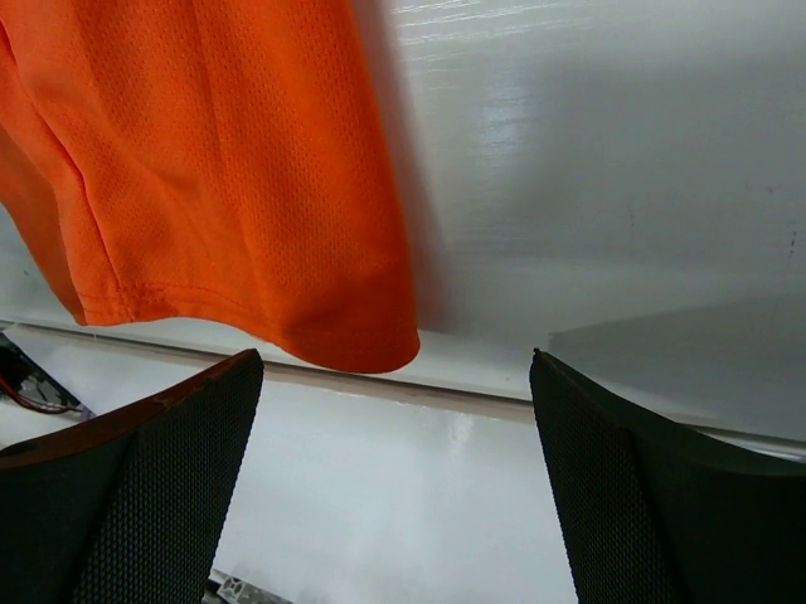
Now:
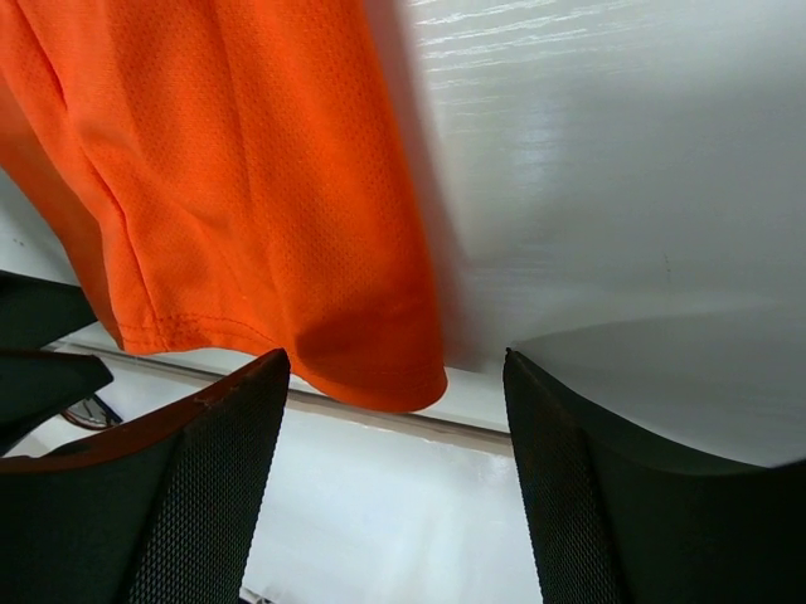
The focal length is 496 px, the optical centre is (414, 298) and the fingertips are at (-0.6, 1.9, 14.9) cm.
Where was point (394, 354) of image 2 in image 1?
[368, 315]
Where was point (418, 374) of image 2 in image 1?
[391, 335]
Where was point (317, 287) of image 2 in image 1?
[291, 249]
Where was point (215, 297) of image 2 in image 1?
[183, 264]
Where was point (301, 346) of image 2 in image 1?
[274, 311]
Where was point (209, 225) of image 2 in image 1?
[176, 187]
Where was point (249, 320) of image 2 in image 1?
[219, 286]
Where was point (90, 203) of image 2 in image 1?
[42, 165]
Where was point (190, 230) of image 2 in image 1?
[155, 193]
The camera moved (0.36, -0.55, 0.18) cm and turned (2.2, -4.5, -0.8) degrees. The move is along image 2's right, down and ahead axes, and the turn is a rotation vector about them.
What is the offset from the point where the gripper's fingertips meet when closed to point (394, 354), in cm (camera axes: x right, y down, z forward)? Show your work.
In image 1: (368, 315)
Lens distortion: small
Without the rotation = (368, 315) rotated by (-2.2, 4.5, 0.8) degrees = (407, 334)
Disparity in y = 334 - 354 = -20 px
Pixels from centre = 334 - 298 = 36 px
Depth = (focal length · move down - pixels from centre · move ahead) / disparity = (496 · (-0.55) - 36 · 0.18) / (-20) = (-272.8 - 6.48) / (-20) = -279.28 / (-20) = 14.0 cm
Right of the camera = (x - centre x) · depth / focal length = (394 - 414) · 14.0 / 496 = -0.6 cm
Down from the camera = (y - centre y) · depth / focal length = (354 - 298) · 14.0 / 496 = 1.6 cm
From the fingertips = (right, down, depth) - fingertips = (-0.6, 1.6, 14.0) - (-0.6, 1.9, 14.9) = (0.0, -0.3, -0.9) cm
Between the fingers? yes
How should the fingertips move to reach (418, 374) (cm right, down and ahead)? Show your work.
In image 1: (391, 335)
Lens distortion: small
Without the rotation = (391, 335) rotated by (-2.2, 4.5, 0.8) degrees = (429, 354)
Disparity in y = 354 - 374 = -20 px
Pixels from centre = 354 - 298 = 56 px
Depth = (focal length · move down - pixels from centre · move ahead) / disparity = (496 · (-0.55) - 56 · 0.18) / (-20) = (-272.8 - 10.08) / (-20) = -282.88 / (-20) = 14.1 cm
Right of the camera = (x - centre x) · depth / focal length = (418 - 414) · 14.1 / 496 = 0.1 cm
Down from the camera = (y - centre y) · depth / focal length = (374 - 298) · 14.1 / 496 = 2.2 cm
From the fingertips = (right, down, depth) - fingertips = (0.1, 2.2, 14.1) - (-0.6, 1.9, 14.9) = (0.7, 0.3, -0.8) cm
Between the fingers? yes
